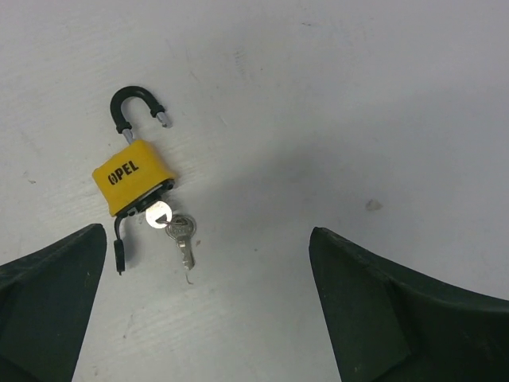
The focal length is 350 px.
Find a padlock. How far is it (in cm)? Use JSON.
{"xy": [133, 178], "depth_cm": 22.7}
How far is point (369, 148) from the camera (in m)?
0.251
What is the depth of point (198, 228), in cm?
25.6
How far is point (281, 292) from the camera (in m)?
0.256
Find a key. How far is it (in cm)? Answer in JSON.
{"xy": [180, 230], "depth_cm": 25.4}
